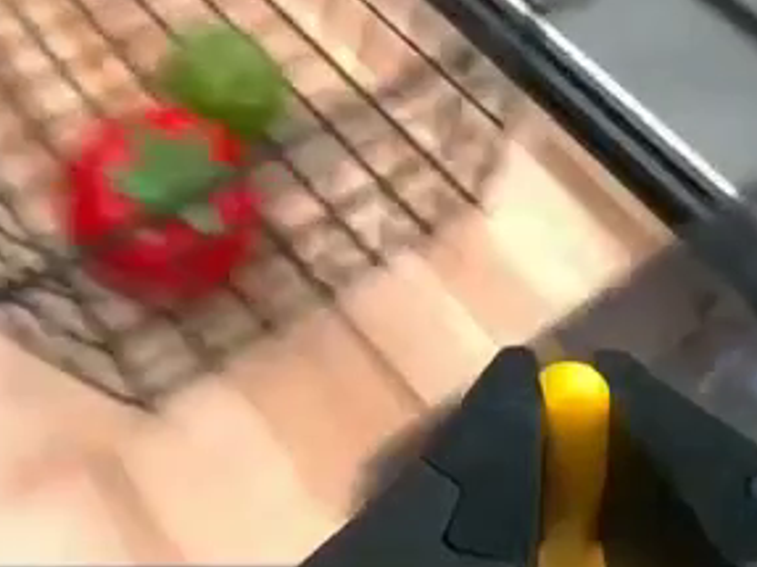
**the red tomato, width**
about 5.9 cm

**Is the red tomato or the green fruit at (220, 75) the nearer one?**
the red tomato

